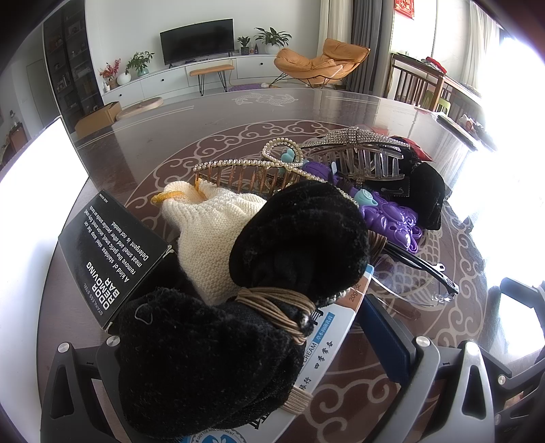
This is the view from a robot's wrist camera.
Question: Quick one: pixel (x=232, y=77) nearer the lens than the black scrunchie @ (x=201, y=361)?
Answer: Nope.

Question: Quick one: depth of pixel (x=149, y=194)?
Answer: Roughly 18 centimeters.

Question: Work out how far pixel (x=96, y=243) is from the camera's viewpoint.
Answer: Roughly 11 centimeters.

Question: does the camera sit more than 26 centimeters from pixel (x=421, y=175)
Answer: Nope.

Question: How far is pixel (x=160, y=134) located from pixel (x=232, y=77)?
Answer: Roughly 268 centimeters.

